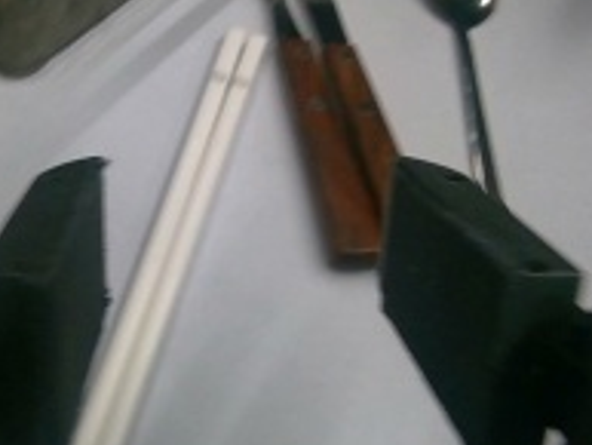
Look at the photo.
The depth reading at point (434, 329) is 91 millimeters.
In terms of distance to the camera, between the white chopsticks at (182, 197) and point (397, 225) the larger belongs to the white chopsticks at (182, 197).
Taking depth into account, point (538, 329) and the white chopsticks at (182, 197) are 144 millimeters apart.
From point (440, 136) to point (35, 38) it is 147 millimeters.
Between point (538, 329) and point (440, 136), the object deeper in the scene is point (440, 136).
